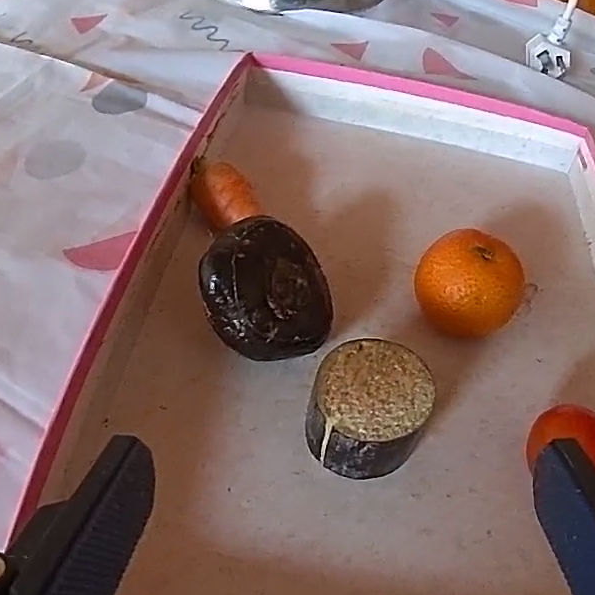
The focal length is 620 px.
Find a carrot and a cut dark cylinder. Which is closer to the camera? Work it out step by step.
Carrot: at (222, 192), depth: about 23.1 cm
Cut dark cylinder: at (372, 400), depth: about 16.8 cm
Compare the depths: 16.8 < 23.1
Answer: cut dark cylinder
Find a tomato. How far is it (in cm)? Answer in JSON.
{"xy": [560, 422], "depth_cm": 17.8}
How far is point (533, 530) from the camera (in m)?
0.174
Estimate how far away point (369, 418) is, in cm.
16.4
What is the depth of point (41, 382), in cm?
18.3
